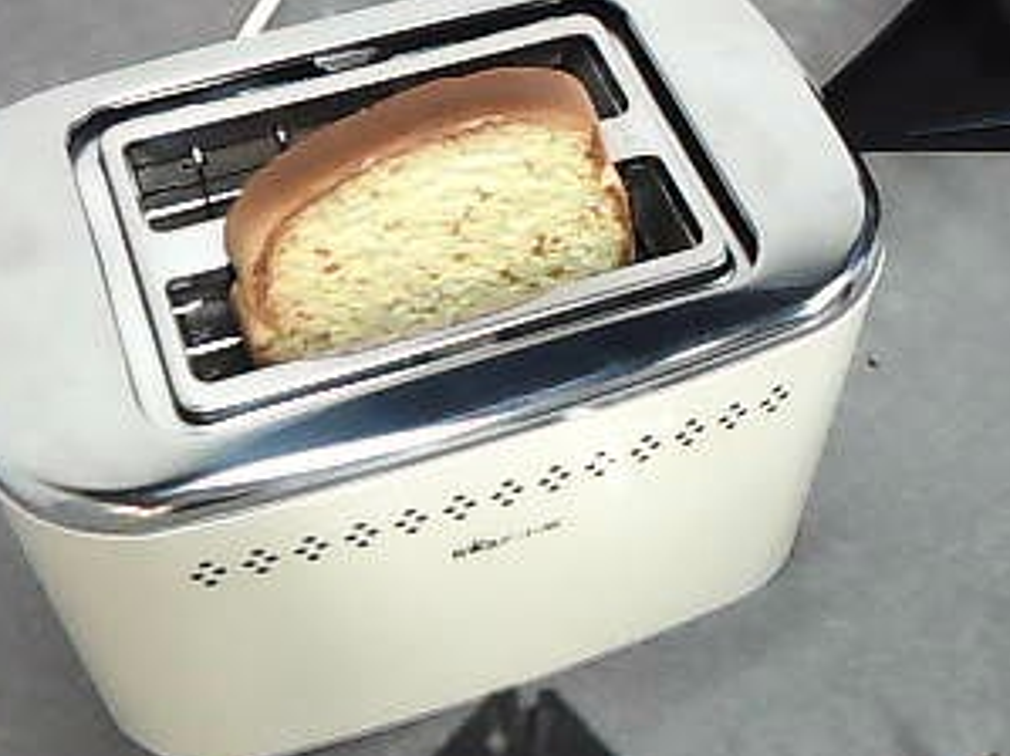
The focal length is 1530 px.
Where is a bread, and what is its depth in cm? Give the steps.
Pixel: (464, 194)
Endpoints: (237, 270), (602, 149)
Apparent size = √((602 − 237)² + (270 − 149)²) = 385 px
Physical size ≈ 9.6 cm
Distance from the camera = focal length × physical size ÷ apparent size = 1530 × 9.6 ÷ 385 = 38.2 cm
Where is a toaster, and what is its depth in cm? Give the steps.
Pixel: (288, 555)
Endpoints: (16, 531), (815, 100)
Apparent size = √((815 − 16)² + (531 − 100)²) = 908 px
Physical size ≈ 24.4 cm
Distance from the camera = focal length × physical size ÷ apparent size = 1530 × 24.4 ÷ 908 = 41.1 cm
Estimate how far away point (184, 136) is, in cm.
42.7
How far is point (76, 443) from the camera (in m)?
0.367
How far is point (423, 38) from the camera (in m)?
0.447
